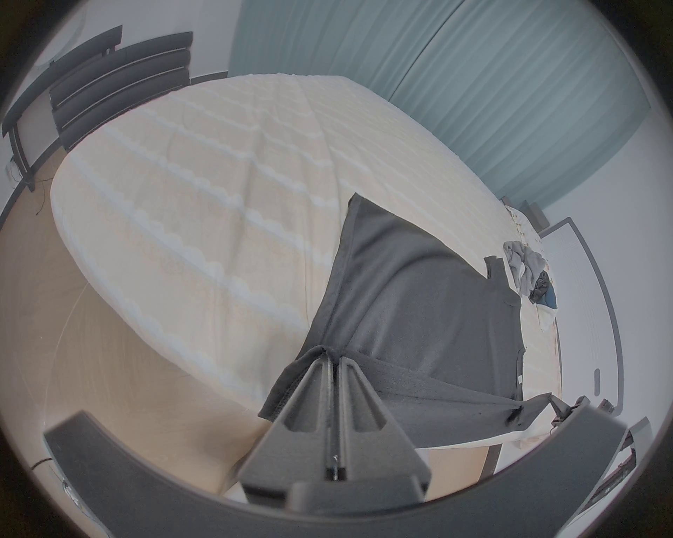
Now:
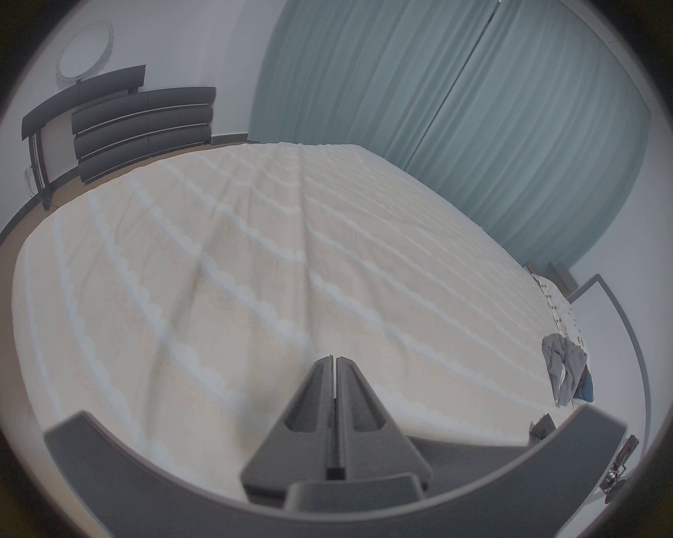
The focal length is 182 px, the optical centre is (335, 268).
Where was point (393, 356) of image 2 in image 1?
[381, 188]
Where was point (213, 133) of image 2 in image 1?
[191, 77]
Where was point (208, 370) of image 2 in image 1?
[281, 175]
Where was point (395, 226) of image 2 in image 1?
[378, 133]
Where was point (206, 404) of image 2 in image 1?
[283, 188]
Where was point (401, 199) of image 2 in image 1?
[384, 119]
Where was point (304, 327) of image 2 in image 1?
[330, 162]
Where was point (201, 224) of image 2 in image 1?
[250, 119]
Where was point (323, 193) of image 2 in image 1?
[323, 108]
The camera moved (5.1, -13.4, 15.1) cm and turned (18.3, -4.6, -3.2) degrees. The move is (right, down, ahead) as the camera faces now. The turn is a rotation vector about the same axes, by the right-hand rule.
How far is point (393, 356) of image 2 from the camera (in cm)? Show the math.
Same point in image 1: (381, 188)
Lens distortion: too large to triangulate
Depth by eye ≈ 18.2 cm
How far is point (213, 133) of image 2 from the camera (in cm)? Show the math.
Same point in image 1: (191, 77)
Lens distortion: too large to triangulate
Depth by eye ≈ 132.2 cm
